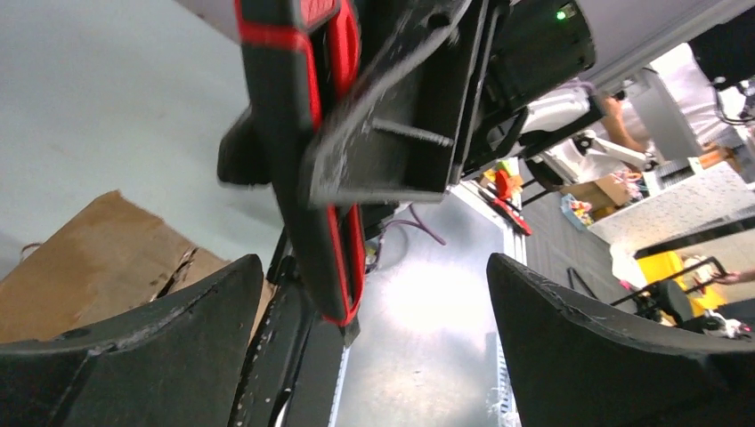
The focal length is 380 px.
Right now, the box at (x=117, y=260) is 17.2 cm from the gripper tips.
